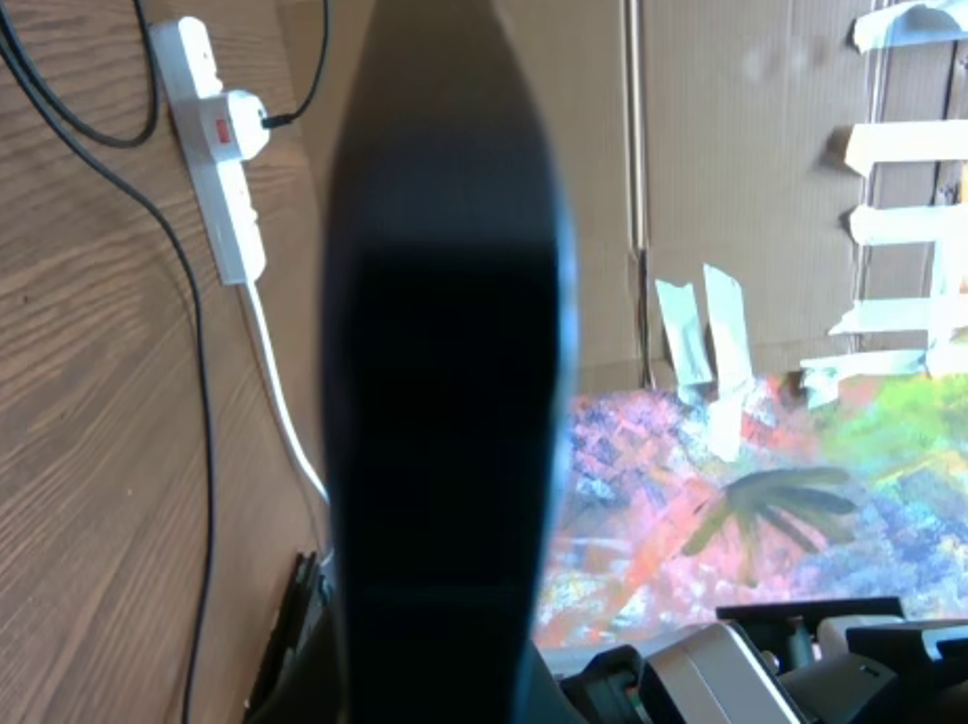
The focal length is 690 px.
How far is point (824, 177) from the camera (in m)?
0.924
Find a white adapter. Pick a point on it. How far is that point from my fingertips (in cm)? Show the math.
Where the fingertips would meet: at (425, 588), depth ~ 9.5 cm
White adapter: at (217, 116), depth ~ 50.6 cm
Ahead = object depth - fingertip depth = 50.6 - 9.5 = 41.1 cm
Right of the fingertips ~ -15.9 cm
Down from the fingertips ~ -20.6 cm
Straight-line distance = sqrt(ahead**2 + right**2 + down**2) = sqrt(41.1**2 + (-15.9)**2 + (-20.6)**2) = 48.6 cm
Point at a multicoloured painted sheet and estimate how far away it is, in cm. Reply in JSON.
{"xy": [914, 492], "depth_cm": 112.5}
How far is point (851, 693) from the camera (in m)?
0.244
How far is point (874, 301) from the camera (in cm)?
99.2
